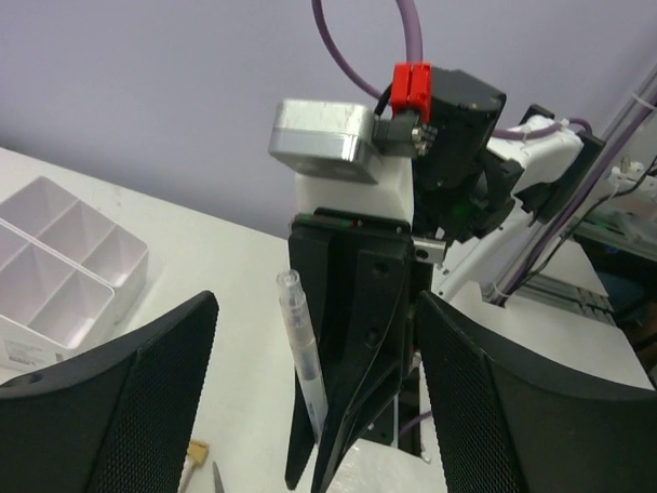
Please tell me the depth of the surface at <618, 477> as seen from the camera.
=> approximately 5.2cm
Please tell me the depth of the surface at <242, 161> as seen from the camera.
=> approximately 76.3cm
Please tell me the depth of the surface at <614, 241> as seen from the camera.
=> approximately 123.0cm
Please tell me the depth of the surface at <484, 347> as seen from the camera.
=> approximately 9.4cm
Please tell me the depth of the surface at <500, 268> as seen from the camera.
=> approximately 82.3cm
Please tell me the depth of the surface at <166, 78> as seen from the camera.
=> approximately 69.3cm
